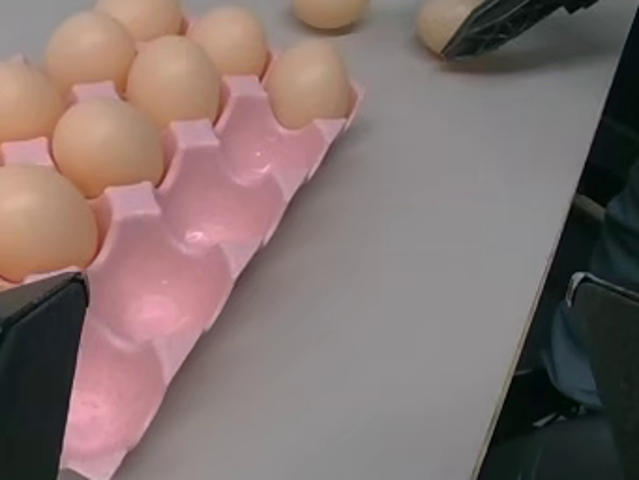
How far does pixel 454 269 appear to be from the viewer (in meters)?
0.315

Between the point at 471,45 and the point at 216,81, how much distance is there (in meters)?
0.171

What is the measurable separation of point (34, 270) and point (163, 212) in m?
0.058

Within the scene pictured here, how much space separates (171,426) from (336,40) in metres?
0.267

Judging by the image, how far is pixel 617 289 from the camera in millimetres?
97

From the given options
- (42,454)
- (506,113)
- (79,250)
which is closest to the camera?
(42,454)

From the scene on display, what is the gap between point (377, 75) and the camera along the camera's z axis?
41.0 centimetres

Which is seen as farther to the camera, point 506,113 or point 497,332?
point 506,113

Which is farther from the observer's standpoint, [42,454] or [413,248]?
[413,248]

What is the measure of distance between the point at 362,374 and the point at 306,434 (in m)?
0.034

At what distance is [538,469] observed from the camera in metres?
0.484

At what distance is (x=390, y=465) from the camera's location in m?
0.243

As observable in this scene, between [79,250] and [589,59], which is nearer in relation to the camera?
[79,250]

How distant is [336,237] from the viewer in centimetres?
31.4

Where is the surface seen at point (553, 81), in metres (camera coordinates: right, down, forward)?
(0.136, -0.092, 0.443)

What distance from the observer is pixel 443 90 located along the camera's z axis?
412 millimetres

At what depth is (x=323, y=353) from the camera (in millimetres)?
269

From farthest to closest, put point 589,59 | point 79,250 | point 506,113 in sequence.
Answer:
1. point 589,59
2. point 506,113
3. point 79,250

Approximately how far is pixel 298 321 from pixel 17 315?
0.203 m

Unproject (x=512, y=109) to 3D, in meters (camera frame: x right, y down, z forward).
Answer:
(0.104, -0.071, 0.413)

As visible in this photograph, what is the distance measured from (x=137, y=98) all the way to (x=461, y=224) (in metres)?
0.151

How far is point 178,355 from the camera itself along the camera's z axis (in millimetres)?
217

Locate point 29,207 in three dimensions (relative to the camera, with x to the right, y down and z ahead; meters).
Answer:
(-0.092, -0.010, 0.227)
